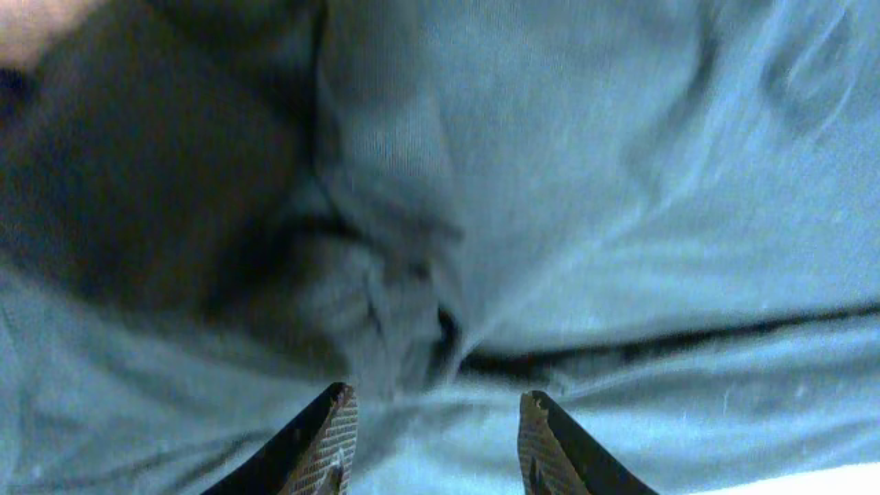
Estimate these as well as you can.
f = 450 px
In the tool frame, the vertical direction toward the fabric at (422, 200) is up.
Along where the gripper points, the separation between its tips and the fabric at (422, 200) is 2.7 in.
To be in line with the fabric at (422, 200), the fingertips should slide 0.2 in left.
